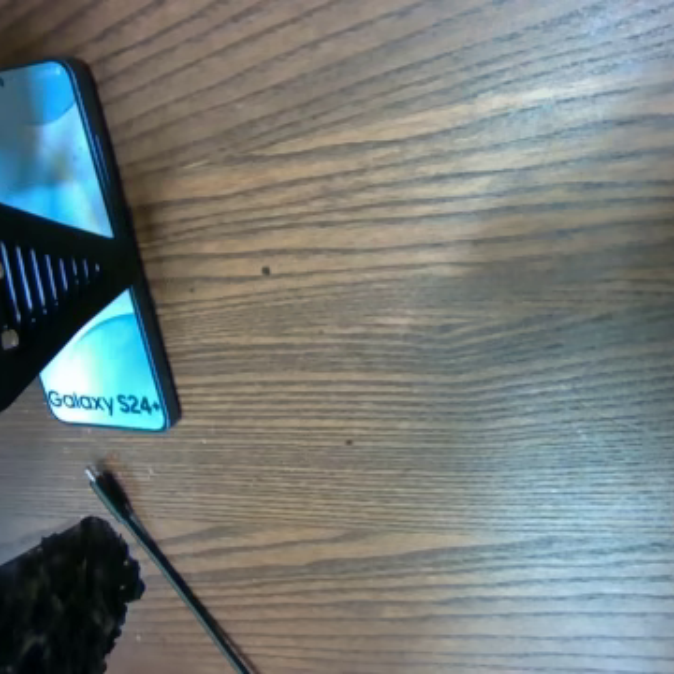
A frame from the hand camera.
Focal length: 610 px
**How would you describe where the phone is, relative to the fingers, on all three gripper axes? Tell me briefly.**
Travel 159 millimetres left, 53 millimetres up and 178 millimetres forward.

